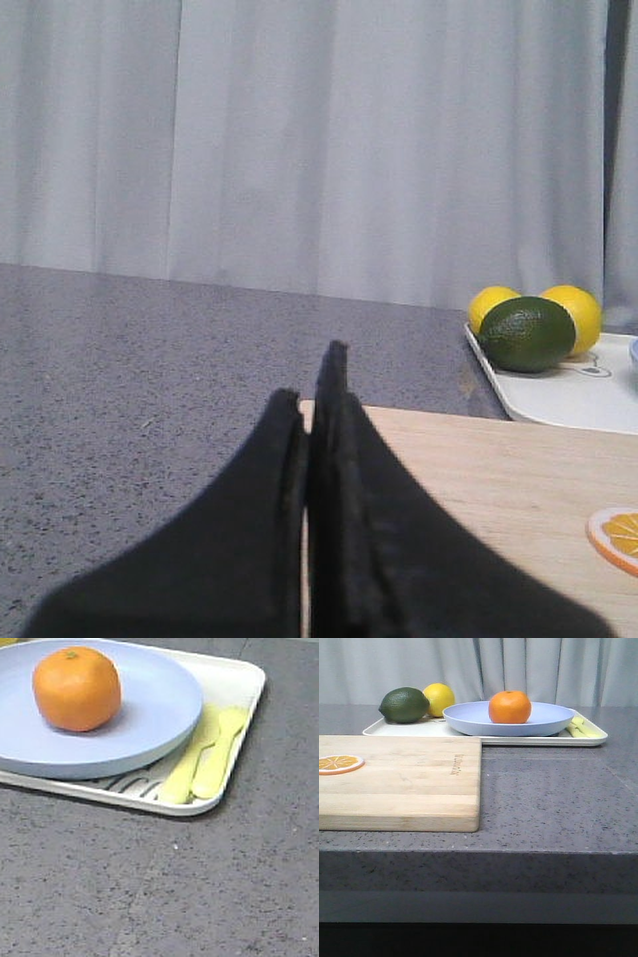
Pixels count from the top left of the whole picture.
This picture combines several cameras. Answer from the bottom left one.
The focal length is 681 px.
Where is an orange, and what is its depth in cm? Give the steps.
Pixel: (75, 688)
Edge pixels: (33, 689), (121, 689)
Apparent size = 121 - 33 = 88 px
Actual size ≈ 7.1 cm
Depth = focal length · actual size / apparent size = 681 · 7.1 / 88 = 54.9 cm
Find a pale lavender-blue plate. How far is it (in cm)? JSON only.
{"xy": [157, 715], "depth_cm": 61.2}
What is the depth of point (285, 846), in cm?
49.7
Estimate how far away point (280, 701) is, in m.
0.66
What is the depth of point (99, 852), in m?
0.48
